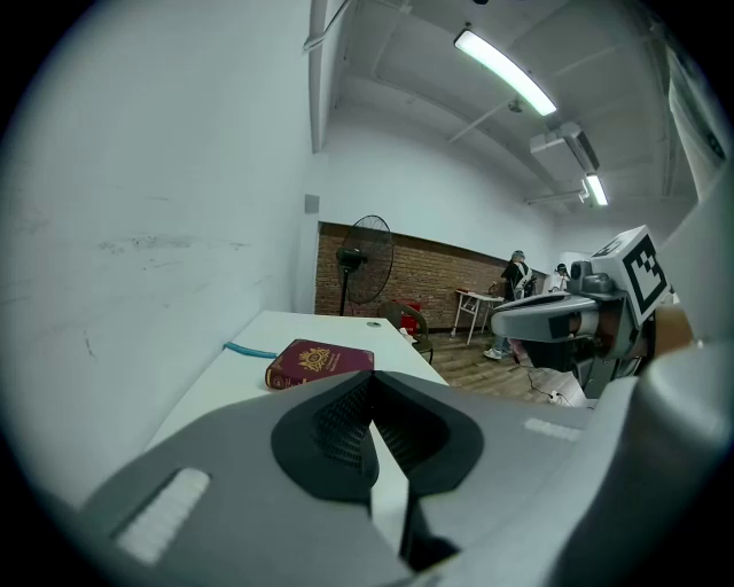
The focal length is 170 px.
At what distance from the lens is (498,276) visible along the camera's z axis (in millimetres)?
2892

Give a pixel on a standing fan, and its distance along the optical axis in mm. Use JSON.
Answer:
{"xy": [365, 247], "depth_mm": 1421}

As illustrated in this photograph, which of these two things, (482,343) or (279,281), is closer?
(279,281)

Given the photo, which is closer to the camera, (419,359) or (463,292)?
(419,359)

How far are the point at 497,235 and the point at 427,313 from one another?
1871 millimetres

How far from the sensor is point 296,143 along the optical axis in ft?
2.752

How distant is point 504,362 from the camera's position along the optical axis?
6.268ft

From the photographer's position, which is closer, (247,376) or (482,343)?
(247,376)

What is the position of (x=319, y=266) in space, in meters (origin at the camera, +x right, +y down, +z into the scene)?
(-0.598, -0.305, 2.038)

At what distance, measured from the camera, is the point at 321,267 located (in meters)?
2.047

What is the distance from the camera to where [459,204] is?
2.230 meters

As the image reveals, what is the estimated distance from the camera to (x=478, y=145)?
1.957 metres

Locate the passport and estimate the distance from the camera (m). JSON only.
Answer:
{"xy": [319, 361], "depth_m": 0.367}

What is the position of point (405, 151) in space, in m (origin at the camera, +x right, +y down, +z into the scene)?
(0.477, -1.831, 1.880)

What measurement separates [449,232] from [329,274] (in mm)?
1754

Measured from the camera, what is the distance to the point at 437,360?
191.1cm

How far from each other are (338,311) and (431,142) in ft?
8.915

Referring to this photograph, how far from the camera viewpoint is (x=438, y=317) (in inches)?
106.04

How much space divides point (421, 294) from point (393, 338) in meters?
2.007
